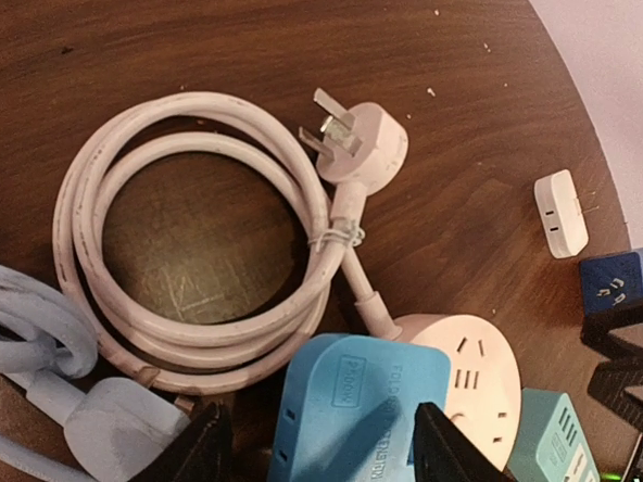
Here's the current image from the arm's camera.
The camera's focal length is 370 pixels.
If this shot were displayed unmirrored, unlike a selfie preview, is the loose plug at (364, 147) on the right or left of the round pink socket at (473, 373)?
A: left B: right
A
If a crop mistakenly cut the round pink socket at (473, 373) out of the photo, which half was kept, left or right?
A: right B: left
B
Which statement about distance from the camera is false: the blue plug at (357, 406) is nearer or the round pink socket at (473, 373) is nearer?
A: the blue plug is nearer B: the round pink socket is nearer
B
